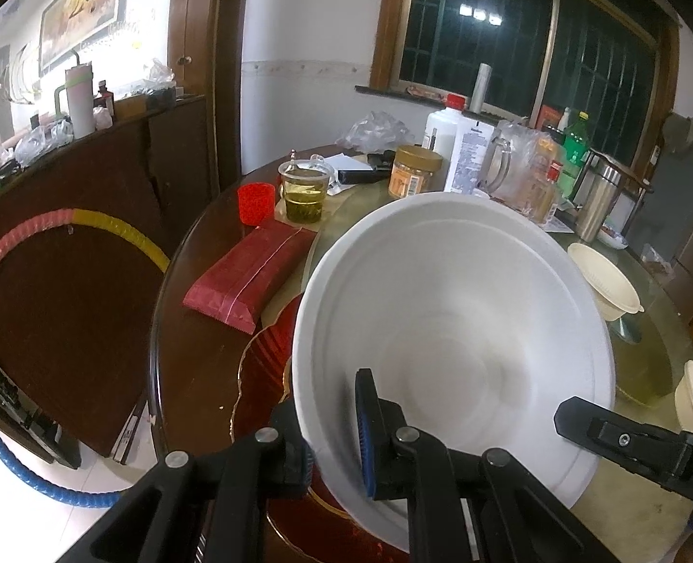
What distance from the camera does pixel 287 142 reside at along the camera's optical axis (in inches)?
65.33

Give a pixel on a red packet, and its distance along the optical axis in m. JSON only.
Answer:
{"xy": [253, 275], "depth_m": 0.294}

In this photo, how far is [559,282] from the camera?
0.416 ft

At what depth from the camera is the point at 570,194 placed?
2.529ft

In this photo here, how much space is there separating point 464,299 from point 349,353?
7.4cm

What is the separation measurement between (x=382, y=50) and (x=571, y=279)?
5.400 ft

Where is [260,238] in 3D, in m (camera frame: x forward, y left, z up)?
(0.348, 0.104, 0.053)

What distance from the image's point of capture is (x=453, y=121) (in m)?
0.389

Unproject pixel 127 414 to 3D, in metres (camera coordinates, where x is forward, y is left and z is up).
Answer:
(0.780, 0.788, -0.467)

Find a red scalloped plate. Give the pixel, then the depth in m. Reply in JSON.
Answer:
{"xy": [262, 360], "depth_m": 0.159}

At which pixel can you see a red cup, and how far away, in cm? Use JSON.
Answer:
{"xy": [256, 203], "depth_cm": 39.1}

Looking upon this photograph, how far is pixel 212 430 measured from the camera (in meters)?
0.187

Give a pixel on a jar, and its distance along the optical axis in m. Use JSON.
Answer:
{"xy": [415, 170], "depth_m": 0.398}

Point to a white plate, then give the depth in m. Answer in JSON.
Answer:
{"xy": [461, 321], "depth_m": 0.156}

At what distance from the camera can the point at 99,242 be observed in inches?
26.01

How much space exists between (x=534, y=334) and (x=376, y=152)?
637 mm

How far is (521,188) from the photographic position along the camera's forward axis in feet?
1.683

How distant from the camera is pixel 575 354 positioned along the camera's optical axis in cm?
11.9

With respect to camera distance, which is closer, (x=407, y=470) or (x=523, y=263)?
(x=407, y=470)

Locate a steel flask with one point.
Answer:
(596,200)

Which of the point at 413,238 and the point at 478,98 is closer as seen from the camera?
the point at 413,238

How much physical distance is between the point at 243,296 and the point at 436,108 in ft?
5.110

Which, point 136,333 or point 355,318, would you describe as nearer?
point 355,318
